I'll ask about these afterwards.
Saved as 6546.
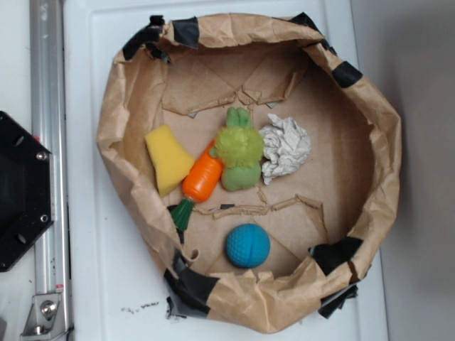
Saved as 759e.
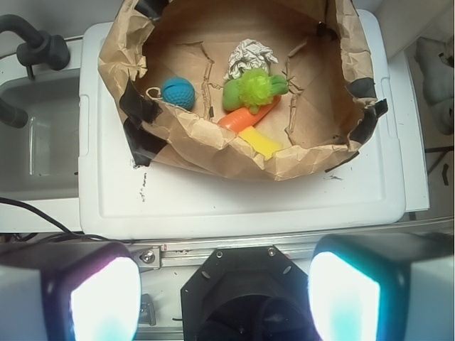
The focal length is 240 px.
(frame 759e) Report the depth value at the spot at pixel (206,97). About 29.9 centimeters.
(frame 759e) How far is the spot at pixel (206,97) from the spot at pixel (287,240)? About 21.1 centimeters.
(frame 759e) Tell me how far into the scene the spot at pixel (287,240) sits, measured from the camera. About 29.8 centimeters.
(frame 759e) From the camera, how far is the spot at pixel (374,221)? About 29.8 centimeters.
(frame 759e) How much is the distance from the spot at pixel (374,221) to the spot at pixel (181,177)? About 26.0 centimeters.
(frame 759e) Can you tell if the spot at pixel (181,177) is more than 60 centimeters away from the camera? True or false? False.
